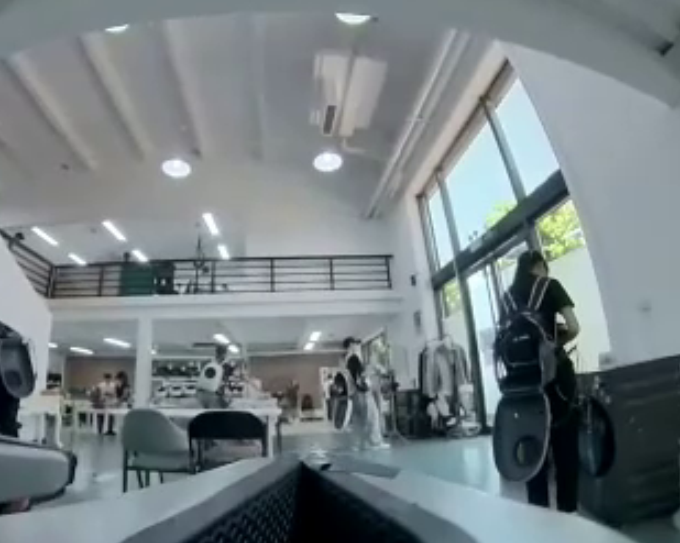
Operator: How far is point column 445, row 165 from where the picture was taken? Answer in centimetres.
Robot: 556 cm
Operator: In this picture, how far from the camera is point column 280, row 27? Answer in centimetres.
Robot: 399 cm
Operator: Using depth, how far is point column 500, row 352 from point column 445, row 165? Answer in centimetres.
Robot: 460 cm
